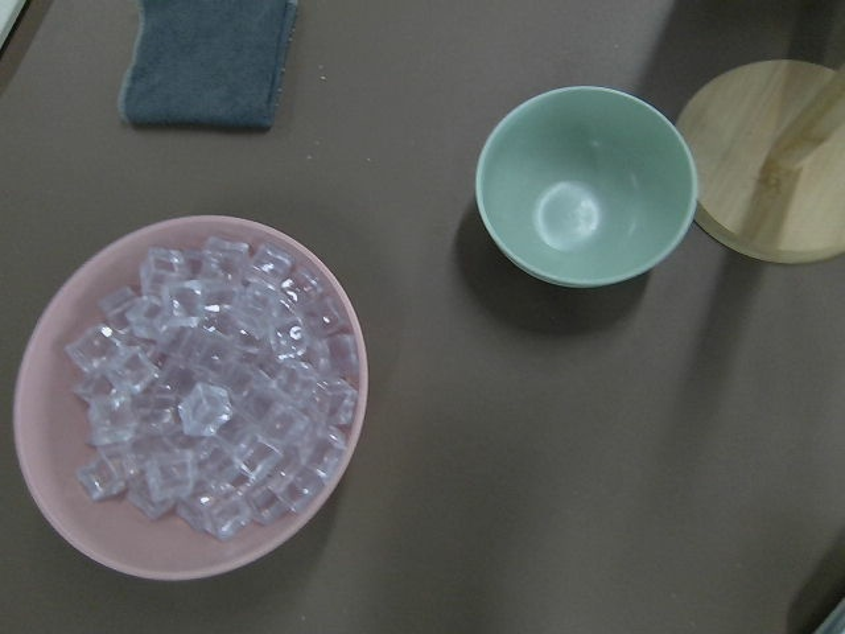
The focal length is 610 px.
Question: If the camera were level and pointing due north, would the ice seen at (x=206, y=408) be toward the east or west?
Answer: west

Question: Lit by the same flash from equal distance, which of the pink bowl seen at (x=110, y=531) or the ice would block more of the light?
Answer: the pink bowl

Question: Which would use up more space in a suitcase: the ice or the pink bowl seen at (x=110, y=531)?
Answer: the pink bowl

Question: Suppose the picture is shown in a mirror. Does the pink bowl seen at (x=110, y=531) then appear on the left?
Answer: no

